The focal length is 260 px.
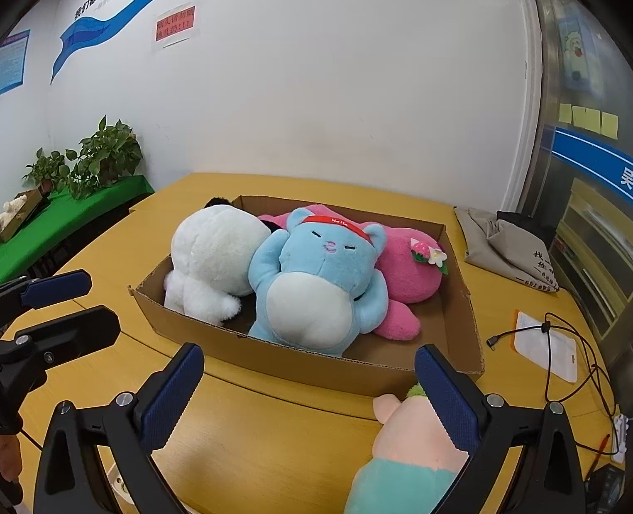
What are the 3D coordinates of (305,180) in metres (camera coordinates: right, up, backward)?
(-0.039, 0.273, -0.885)

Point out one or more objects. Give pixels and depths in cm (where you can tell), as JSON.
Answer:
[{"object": "blue bear plush", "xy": [317, 283], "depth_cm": 26.2}, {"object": "black cable", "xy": [570, 358]}, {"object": "white plush", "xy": [213, 254], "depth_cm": 30.9}, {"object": "cardboard box", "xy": [313, 372], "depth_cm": 26.1}, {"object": "white pouch", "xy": [545, 349]}, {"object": "grey cloth bag", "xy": [508, 250], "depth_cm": 50.0}]

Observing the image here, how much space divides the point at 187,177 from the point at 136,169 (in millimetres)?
376

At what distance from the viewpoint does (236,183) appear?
853 millimetres

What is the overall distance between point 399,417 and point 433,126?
80.4 cm

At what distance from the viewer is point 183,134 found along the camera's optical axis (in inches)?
34.08

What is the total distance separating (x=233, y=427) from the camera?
0.228 meters

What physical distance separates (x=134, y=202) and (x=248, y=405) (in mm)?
1149

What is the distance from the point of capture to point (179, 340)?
30.3cm

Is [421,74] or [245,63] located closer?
[421,74]

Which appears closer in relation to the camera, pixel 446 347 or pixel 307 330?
pixel 307 330

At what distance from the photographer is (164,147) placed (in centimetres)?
91.0

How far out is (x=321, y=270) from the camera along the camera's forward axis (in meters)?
0.268

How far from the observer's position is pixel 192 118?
82.0cm

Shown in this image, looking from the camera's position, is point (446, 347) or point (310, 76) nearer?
point (446, 347)

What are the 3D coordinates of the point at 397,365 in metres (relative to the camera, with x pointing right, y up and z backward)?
(0.109, -0.144, -0.309)

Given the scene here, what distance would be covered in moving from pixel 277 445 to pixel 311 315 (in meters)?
0.150

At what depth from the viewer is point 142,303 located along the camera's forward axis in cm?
27.8
